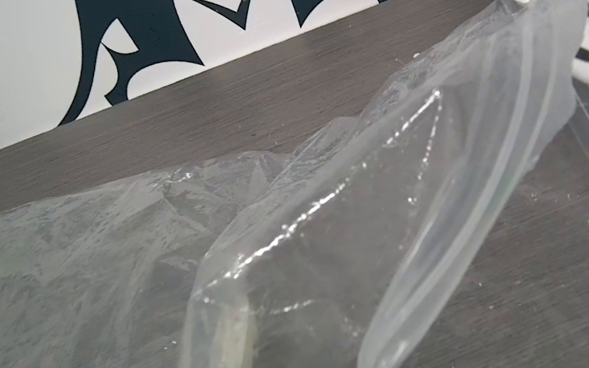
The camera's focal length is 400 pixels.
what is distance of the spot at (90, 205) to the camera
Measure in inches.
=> The spot at (90, 205) sits about 14.7 in away.
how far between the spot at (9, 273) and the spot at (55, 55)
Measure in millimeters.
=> Somewhere around 228 mm.
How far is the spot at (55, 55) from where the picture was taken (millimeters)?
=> Its depth is about 473 mm.
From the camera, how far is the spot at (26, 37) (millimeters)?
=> Its depth is about 458 mm.
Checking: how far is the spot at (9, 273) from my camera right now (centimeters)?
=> Roughly 35.4 cm from the viewpoint.
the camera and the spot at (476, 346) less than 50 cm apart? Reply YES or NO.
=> YES
